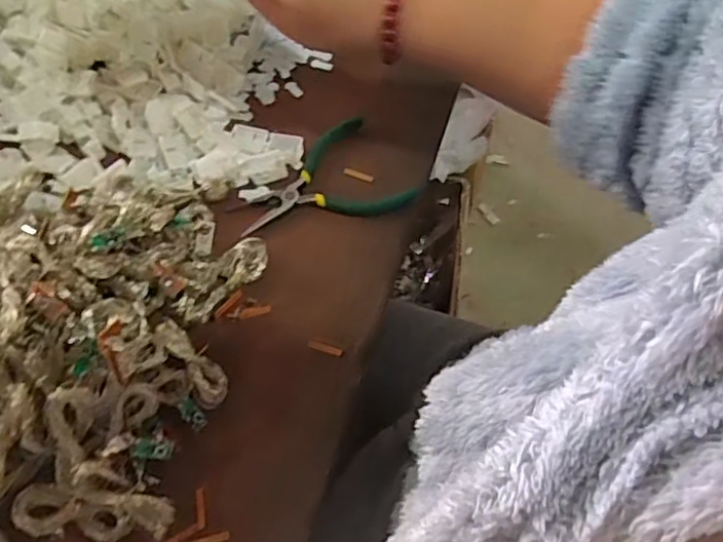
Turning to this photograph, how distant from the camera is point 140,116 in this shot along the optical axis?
0.48 m

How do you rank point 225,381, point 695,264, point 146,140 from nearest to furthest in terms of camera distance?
point 695,264 → point 225,381 → point 146,140

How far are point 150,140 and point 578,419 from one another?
37.7cm

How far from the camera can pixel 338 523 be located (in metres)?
0.41

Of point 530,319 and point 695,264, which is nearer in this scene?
point 695,264

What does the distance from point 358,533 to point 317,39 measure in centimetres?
31.1

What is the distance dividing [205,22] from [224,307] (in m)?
0.25

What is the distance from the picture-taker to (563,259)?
130.3 centimetres

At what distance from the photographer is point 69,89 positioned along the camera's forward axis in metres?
0.48

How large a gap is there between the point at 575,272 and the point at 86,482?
1130 millimetres

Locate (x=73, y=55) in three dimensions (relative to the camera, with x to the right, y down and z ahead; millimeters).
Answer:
(-222, -166, 485)

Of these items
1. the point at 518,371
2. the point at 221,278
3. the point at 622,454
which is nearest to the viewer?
the point at 622,454

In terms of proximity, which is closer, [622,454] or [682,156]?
[622,454]

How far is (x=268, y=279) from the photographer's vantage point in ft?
1.36

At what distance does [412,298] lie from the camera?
1064mm

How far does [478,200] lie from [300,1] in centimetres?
102.1

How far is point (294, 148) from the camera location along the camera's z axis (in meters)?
0.47

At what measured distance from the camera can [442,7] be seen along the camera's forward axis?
0.37m

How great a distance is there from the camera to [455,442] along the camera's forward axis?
284mm

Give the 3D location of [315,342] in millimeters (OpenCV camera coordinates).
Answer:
(-29, 45, 396)

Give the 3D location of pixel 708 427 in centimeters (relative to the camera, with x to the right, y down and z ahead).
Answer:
(9.5, 4.3, 17.3)

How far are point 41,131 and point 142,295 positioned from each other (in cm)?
15.8
